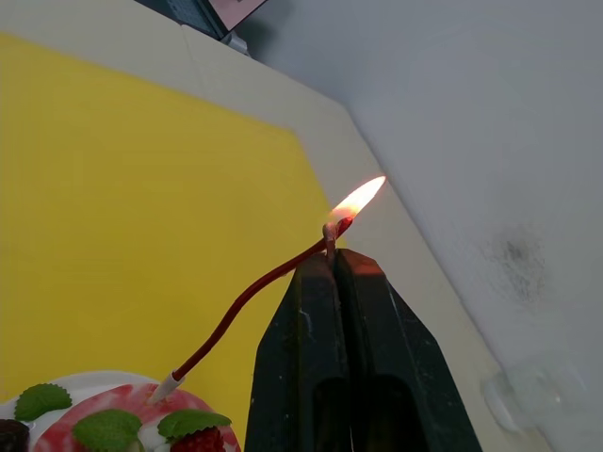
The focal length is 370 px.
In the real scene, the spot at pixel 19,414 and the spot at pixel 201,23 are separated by 36.8 inches, point to point.
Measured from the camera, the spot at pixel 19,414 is 5.6 inches away.
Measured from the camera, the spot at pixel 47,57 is 11.6 inches away.
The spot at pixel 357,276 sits 3.0 inches from the camera.
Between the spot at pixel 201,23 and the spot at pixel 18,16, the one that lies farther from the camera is the spot at pixel 201,23.
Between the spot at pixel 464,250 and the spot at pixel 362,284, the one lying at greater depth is the spot at pixel 464,250.
